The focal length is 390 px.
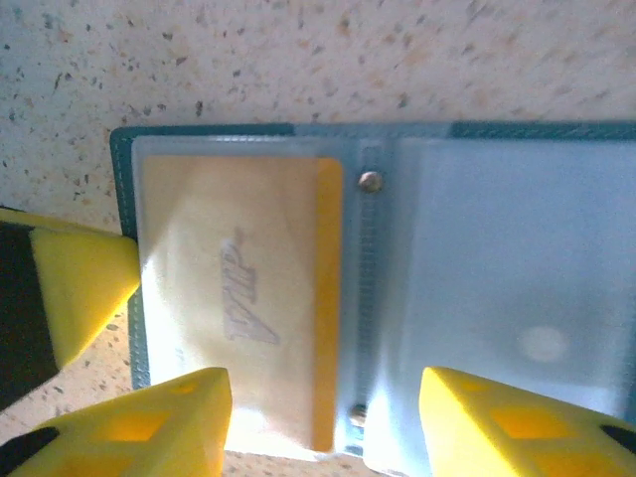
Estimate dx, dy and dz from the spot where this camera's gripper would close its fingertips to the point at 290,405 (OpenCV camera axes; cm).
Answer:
(-1.0, 1.6, 2.7)

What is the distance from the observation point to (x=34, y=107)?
0.12 metres

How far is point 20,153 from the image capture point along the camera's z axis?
128 millimetres

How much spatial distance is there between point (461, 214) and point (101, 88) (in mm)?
113

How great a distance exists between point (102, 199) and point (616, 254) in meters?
0.15

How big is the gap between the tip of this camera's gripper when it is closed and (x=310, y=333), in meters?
0.02

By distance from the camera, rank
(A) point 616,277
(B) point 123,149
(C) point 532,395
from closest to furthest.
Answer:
(C) point 532,395 < (A) point 616,277 < (B) point 123,149

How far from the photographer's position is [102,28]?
4.52 inches

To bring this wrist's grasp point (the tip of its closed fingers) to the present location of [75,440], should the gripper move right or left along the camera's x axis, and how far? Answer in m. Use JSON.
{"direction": "left", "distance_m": 0.040}

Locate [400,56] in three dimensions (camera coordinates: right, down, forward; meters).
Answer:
(0.022, -0.049, 0.102)

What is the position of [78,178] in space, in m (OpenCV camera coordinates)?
(-0.079, -0.021, 0.127)

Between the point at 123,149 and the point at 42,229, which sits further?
the point at 123,149

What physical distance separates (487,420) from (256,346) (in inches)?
2.78

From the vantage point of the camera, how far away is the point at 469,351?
0.355 feet

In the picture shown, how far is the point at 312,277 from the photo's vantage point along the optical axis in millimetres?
110

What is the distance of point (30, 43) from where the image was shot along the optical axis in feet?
0.39

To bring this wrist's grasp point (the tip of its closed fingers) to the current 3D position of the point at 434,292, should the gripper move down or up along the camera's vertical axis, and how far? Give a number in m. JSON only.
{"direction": "up", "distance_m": 0.021}

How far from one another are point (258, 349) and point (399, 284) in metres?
0.05

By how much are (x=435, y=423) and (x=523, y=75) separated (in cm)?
8.7

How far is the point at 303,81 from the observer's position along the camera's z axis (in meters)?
0.11

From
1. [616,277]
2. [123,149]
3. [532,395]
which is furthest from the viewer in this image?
[123,149]

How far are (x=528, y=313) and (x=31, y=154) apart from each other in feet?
0.53

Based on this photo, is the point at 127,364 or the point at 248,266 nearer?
the point at 248,266

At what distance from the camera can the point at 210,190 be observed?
11.0 cm

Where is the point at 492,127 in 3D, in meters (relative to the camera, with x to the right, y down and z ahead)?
(0.046, -0.030, 0.102)

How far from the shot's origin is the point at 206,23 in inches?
4.30
